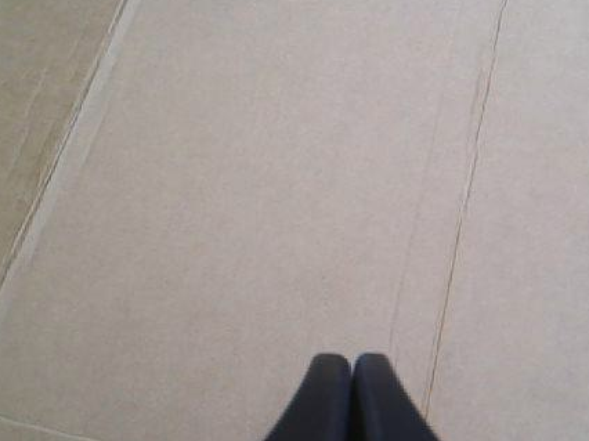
the depth at the surface at (494, 306) in cm? Answer in JSON.
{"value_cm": 29.9}
Is it the surface at (14, 385) or the surface at (510, 116) that's closer to the camera? Answer in JSON.
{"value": "surface at (14, 385)"}
Calculate the distance from the surface at (14, 385) to the surface at (501, 213). Use cm. Answer in JSON.
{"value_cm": 22.1}
Along the viewing direction, how far away is the surface at (126, 191) in cm? Answer in JSON.
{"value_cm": 31.2}
